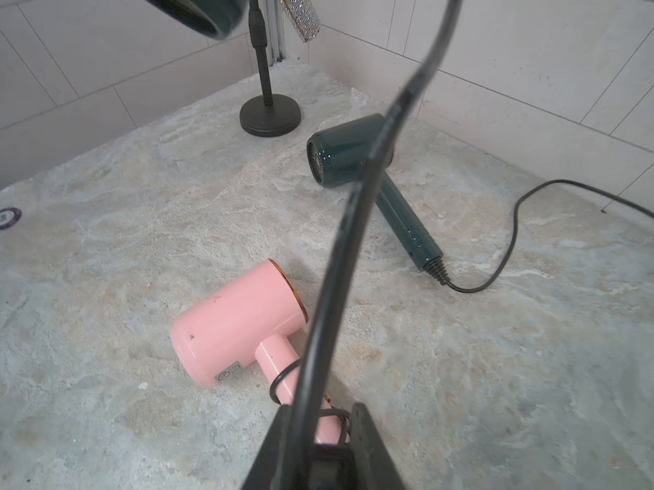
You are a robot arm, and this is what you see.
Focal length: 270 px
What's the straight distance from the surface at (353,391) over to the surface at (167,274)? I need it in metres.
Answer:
That's roughly 0.264 metres.
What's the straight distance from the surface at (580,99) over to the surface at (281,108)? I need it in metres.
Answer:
That's roughly 0.466 metres.
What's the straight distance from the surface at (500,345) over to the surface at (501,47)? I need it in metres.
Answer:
That's roughly 0.402 metres.
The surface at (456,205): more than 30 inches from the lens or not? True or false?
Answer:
false
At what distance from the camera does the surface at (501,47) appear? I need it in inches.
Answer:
It's roughly 16.9 inches from the lens.
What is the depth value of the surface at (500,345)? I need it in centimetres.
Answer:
About 29.9 centimetres.
